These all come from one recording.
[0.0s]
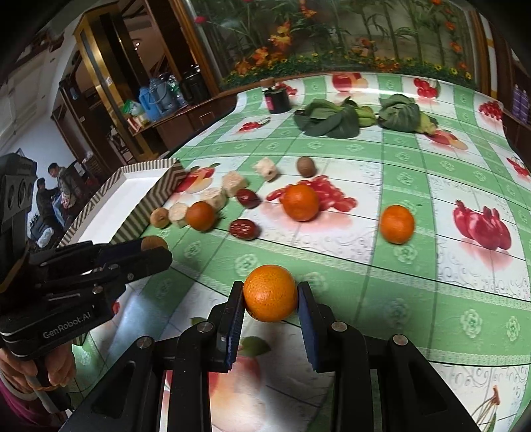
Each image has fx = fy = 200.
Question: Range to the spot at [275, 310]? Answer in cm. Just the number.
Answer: 10

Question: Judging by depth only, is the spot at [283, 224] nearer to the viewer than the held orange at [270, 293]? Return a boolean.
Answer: False

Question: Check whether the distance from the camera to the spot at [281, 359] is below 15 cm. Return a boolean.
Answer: True

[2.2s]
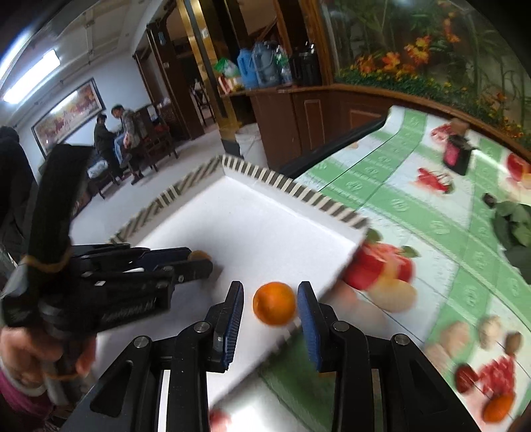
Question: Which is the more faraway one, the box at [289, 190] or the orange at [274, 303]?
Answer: box

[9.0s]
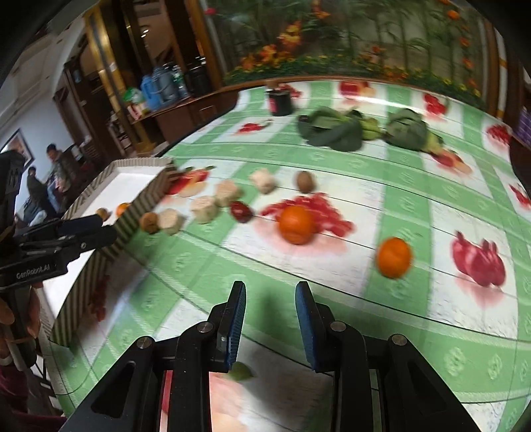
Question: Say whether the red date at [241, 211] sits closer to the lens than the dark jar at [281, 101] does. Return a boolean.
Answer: True

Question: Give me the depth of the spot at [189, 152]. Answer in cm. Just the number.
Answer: 38

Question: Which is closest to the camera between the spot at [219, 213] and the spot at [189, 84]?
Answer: spot at [219, 213]

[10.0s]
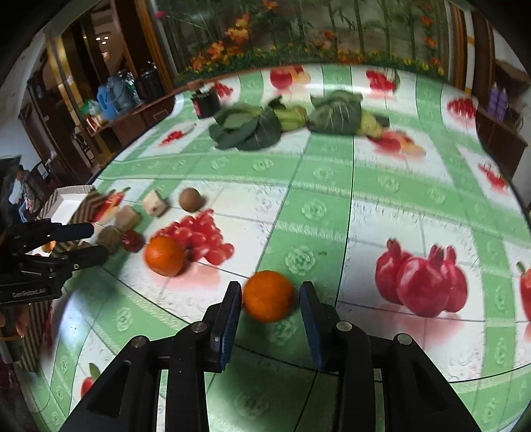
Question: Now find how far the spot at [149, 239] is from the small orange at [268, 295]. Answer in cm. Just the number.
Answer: 15

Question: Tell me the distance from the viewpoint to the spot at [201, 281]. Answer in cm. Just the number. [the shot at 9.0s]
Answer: 18

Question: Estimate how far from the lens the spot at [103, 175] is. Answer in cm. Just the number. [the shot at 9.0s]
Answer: 33

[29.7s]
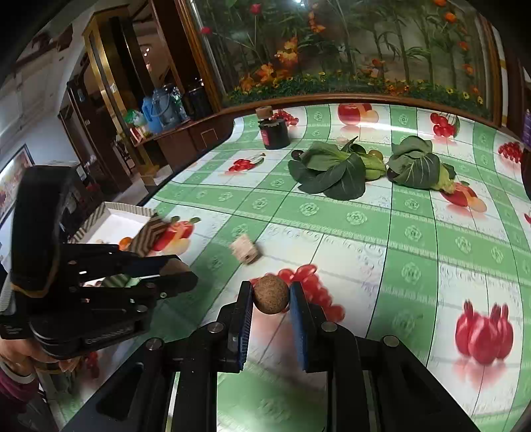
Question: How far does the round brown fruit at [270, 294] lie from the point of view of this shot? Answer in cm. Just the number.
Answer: 11

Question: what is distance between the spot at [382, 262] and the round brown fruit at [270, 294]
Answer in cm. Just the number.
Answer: 12

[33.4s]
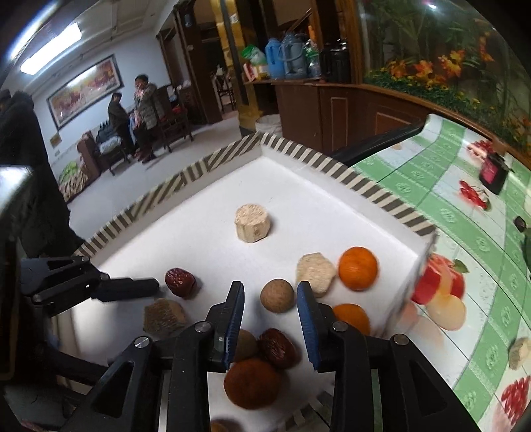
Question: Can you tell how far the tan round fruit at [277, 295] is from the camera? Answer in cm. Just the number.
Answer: 13

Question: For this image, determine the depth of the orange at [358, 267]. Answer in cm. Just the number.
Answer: 13

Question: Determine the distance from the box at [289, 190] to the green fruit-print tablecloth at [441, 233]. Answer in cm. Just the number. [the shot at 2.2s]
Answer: 19

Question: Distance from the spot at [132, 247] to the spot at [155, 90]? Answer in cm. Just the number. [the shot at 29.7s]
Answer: 159

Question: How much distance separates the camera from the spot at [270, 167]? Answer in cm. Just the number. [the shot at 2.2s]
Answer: 175

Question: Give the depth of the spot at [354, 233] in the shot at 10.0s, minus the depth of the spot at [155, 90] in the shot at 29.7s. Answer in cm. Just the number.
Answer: -96

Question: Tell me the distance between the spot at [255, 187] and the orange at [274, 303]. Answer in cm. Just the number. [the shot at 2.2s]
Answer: 16

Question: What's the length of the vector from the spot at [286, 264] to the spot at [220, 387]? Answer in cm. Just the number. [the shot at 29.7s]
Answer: 13

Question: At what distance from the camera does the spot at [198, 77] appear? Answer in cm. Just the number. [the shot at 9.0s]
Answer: 104

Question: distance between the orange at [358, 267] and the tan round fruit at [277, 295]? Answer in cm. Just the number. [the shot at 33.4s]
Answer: 6

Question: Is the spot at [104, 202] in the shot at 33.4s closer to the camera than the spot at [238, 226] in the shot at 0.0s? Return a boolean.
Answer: False

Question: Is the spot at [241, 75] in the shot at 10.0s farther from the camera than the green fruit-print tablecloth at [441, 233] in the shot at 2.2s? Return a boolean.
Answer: True

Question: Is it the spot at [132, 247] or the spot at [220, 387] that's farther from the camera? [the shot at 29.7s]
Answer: spot at [132, 247]

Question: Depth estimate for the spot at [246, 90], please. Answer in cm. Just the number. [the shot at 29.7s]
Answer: 107

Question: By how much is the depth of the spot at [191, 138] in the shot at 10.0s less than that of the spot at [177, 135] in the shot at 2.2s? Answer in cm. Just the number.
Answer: 282

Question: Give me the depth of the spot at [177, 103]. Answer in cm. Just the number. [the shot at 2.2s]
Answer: 263

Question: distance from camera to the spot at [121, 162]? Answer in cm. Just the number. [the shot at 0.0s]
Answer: 293

